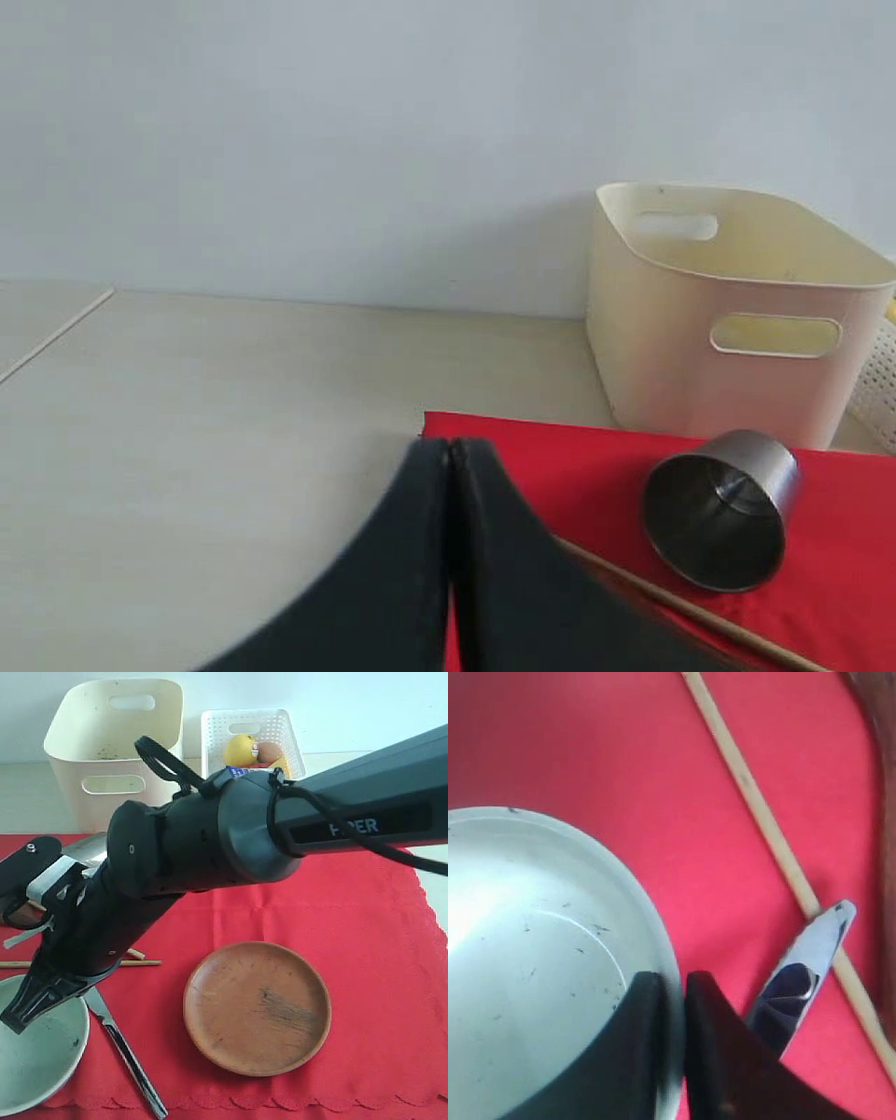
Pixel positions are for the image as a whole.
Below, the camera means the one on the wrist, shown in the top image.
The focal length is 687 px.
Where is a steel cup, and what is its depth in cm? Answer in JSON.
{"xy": [721, 504], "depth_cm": 41.5}
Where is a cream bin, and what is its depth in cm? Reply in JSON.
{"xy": [728, 308], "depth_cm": 42.7}
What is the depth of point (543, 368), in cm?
59.3
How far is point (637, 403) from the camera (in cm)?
49.7
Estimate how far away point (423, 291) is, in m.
0.69
